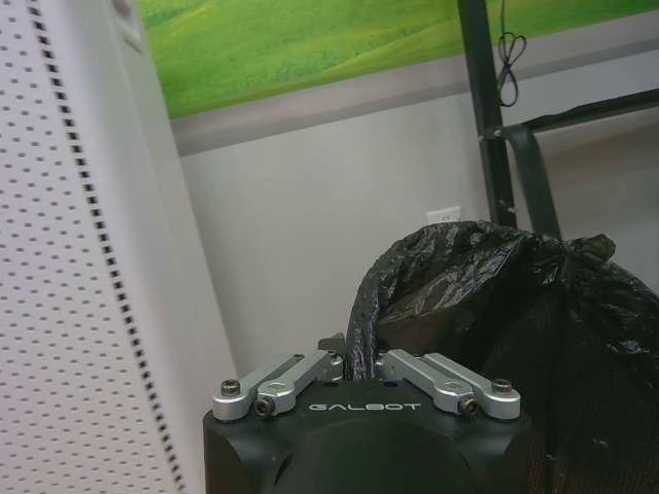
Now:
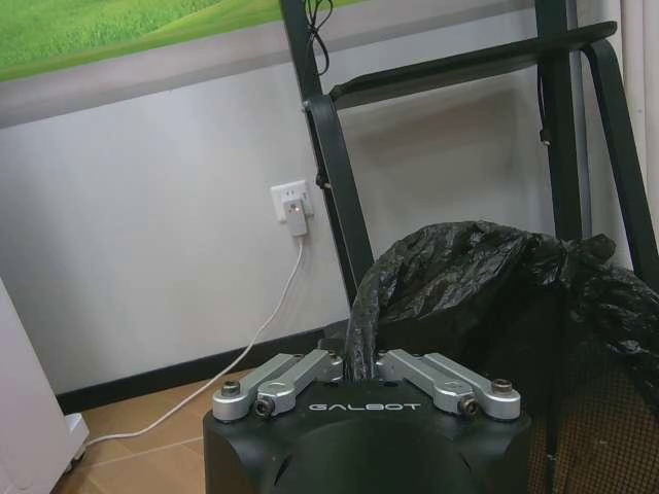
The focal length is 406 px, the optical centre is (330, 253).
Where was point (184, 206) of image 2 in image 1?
[345, 228]
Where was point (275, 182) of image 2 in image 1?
[431, 208]
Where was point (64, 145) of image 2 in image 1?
[242, 170]
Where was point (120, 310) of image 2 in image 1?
[275, 327]
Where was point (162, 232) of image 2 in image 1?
[321, 252]
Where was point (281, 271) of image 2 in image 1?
hidden
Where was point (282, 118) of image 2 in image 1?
[443, 147]
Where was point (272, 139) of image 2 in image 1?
[432, 167]
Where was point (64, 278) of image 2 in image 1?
[227, 294]
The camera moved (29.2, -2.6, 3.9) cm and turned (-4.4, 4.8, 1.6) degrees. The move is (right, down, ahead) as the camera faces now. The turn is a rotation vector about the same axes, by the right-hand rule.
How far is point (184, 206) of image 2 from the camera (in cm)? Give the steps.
Same point in image 1: (345, 228)
Lens distortion: small
Without the rotation = (345, 228) rotated by (4.4, -4.8, -1.6) degrees = (310, 197)
Disparity in x = 310 - 184 = 126 px
Pixels from centre = 310 - 330 = -20 px
Depth = (focal length * move right - pixels from centre * move ahead) / disparity = (406 * 29.2 - (-20) * 3.9) / 126 = (11855.2 - (-78)) / 126 = 11933.2 / 126 = 94.7 cm
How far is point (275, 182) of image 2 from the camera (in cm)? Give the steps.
Same point in image 1: (431, 208)
Lens distortion: small
Without the rotation = (431, 208) rotated by (4.4, -4.8, -1.6) degrees = (395, 175)
Disparity in x = 395 - 275 = 120 px
Pixels from centre = 395 - 330 = 65 px
Depth = (focal length * move right - pixels from centre * move ahead) / disparity = (406 * 29.2 - 65 * 3.9) / 120 = (11855.2 - 253.5) / 120 = 11601.7 / 120 = 96.7 cm
